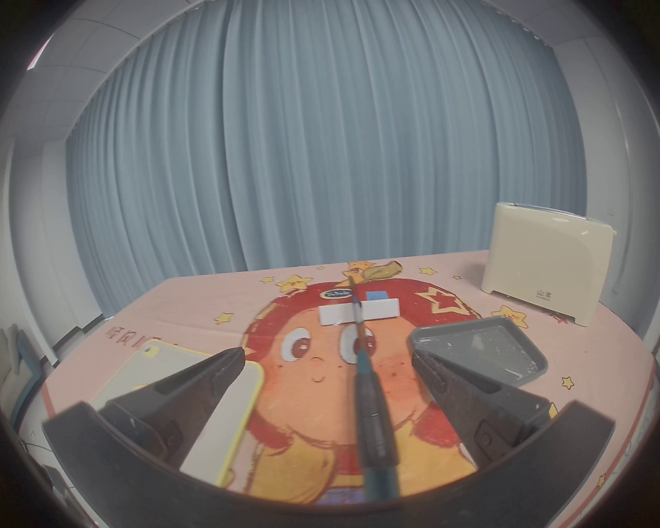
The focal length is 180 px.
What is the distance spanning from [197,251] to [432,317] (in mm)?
1316

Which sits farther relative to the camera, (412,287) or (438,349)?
(412,287)

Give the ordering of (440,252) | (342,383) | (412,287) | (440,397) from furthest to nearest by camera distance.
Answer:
(440,252), (412,287), (342,383), (440,397)

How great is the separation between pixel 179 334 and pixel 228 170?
864 mm

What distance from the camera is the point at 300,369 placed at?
0.188 meters

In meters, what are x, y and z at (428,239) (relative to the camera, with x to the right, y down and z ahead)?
(0.568, -0.146, 0.958)

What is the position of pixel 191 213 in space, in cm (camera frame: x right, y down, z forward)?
(-87.3, -32.3, 93.0)

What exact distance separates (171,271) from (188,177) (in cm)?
73.5

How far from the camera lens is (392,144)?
771 millimetres

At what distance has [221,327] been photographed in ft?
0.879

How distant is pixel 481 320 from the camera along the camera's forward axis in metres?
0.194

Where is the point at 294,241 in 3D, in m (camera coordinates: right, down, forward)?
(-0.202, -0.132, 1.001)

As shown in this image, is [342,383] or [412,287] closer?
[342,383]

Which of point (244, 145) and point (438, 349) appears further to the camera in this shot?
point (244, 145)

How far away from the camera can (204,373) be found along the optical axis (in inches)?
2.37

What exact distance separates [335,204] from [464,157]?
2.585 feet

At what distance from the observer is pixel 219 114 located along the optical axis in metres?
0.708

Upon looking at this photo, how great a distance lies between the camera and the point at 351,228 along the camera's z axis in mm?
941

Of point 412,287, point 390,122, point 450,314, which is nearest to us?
point 450,314

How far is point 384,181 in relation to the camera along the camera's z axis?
2.748 ft

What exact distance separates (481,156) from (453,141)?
204 mm

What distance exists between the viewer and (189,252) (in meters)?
1.031

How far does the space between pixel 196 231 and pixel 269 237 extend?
51.8 cm
